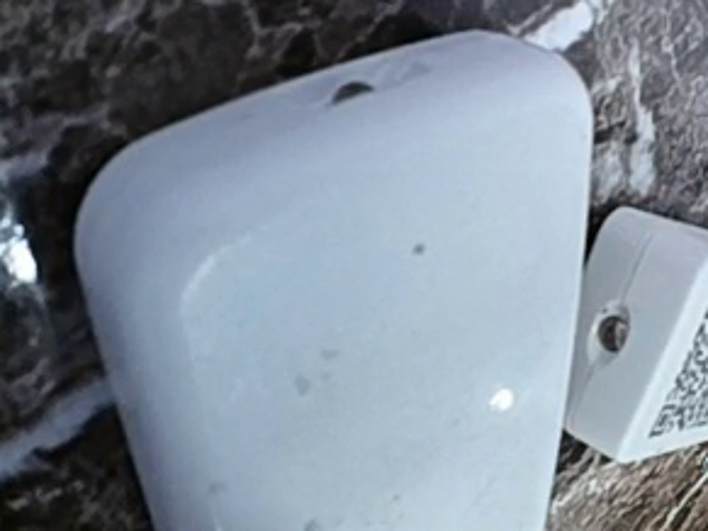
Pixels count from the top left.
[request] Determine the distance from the surface at 641,386 to the surface at 217,276. Roughly is fine.
[reply] around 0.08 m
[request] Is the surface at 641,386 nearer the camera than the surface at 256,15, or is it the reverse?
[reply] the surface at 256,15
[request] Would you say the surface at 217,276 is behind the surface at 553,205, depth-wise, from the camera's view? Answer yes or no.
[reply] no
[request] How far does the surface at 405,286 lie from the point of view of this shot? Roughly is fine.
[reply] around 0.07 m
[request] From where this photo was taken, how far away is the surface at 266,210? Roughly is fine.
[reply] around 0.06 m
